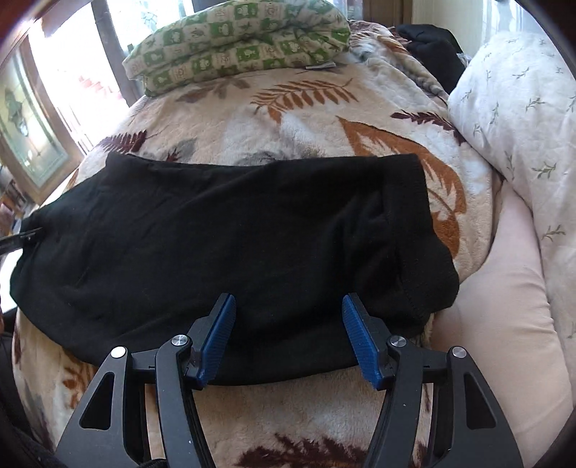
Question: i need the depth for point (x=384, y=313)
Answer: 104 millimetres

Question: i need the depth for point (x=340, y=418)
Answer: 93 millimetres

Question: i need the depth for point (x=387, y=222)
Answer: 119 millimetres

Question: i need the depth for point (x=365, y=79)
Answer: 280 millimetres

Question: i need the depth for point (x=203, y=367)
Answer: 66 millimetres

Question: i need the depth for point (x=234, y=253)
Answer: 139 millimetres

